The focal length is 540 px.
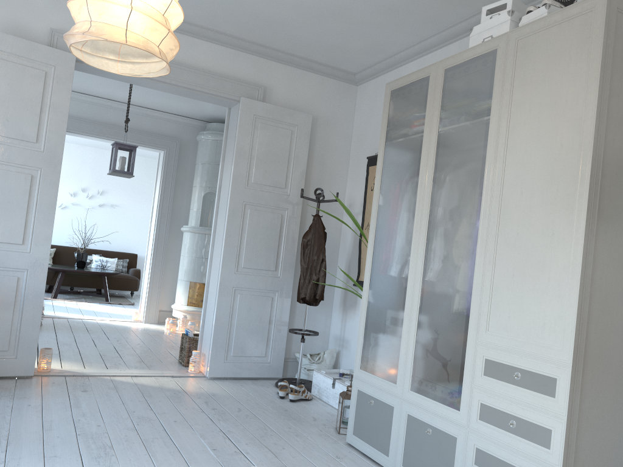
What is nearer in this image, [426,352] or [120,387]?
[120,387]

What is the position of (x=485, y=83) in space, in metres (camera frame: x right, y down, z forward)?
(1.68, -1.55, 5.23)

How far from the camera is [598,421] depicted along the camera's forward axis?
204 centimetres

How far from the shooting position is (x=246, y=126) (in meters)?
4.50

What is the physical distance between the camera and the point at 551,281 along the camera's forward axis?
2.08 m

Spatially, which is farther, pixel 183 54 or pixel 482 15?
pixel 183 54

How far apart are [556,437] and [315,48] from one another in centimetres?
354

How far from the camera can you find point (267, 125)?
4.59m

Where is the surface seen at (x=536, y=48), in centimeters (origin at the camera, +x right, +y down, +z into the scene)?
(95, -82, 228)

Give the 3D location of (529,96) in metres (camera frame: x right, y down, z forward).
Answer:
(0.92, -0.62, 2.28)

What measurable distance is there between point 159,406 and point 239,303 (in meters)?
1.20

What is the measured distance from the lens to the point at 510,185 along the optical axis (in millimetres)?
2319

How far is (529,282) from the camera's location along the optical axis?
217cm

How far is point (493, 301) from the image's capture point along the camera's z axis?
2.33 m

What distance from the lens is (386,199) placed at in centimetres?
597

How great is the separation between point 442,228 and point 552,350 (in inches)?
118

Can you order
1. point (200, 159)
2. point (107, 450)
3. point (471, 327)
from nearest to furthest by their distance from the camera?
point (471, 327) < point (107, 450) < point (200, 159)

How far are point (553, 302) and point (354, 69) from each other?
11.0ft

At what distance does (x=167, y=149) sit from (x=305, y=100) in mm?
3042

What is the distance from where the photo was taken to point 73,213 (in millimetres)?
10407

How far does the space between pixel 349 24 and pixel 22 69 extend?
2.32 meters

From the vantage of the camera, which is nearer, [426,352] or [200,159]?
[426,352]

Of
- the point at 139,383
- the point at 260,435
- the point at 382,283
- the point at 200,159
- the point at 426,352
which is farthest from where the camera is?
the point at 200,159
